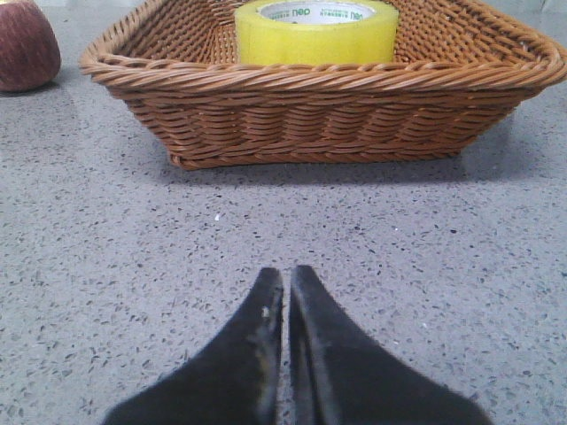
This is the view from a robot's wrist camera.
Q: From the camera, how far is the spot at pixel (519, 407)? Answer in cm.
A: 13.8
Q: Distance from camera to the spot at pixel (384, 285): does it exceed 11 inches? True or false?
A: false
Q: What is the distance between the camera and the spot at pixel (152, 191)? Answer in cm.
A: 23.6
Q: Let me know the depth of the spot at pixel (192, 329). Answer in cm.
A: 16.2
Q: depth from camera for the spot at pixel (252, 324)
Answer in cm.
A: 8.0
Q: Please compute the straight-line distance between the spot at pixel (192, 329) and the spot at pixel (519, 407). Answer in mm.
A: 112
